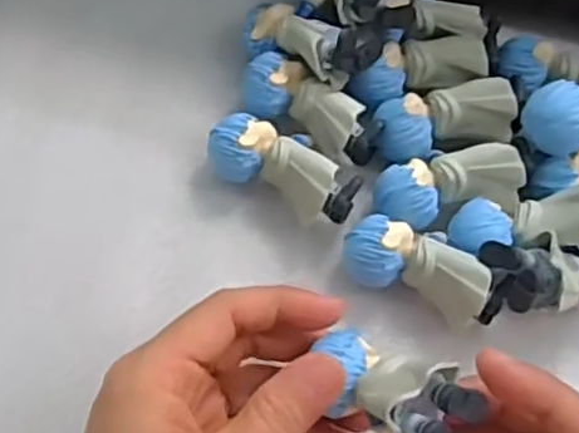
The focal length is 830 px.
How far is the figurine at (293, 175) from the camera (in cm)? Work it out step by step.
Opposite edges: (209, 134), (354, 206)
True size ≈ 6.5 cm
Size in pixels = √((354 − 209)² + (206 − 134)²) = 162 px
Distance from the camera = focal length × true size / size in pixels = 830 × 6.5 / 162 = 33.3 cm
